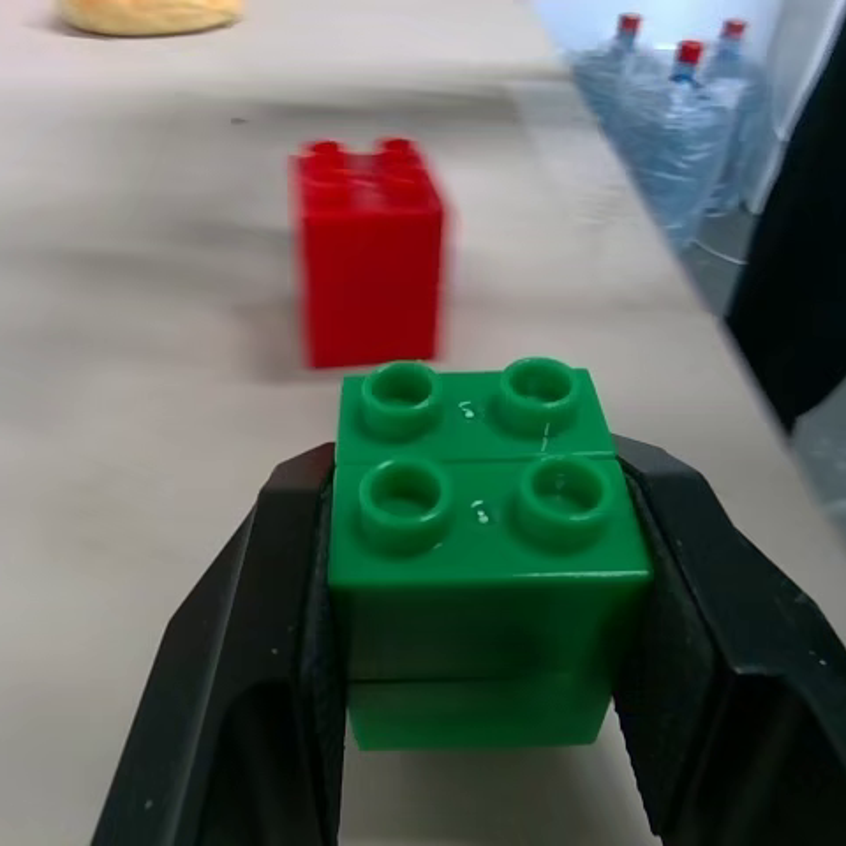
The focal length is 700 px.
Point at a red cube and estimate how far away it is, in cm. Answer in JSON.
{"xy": [369, 247], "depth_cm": 13.7}
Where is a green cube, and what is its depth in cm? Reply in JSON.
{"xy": [474, 538], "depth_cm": 7.0}
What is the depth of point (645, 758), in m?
0.072
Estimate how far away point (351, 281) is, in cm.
14.0
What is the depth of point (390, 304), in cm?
14.4
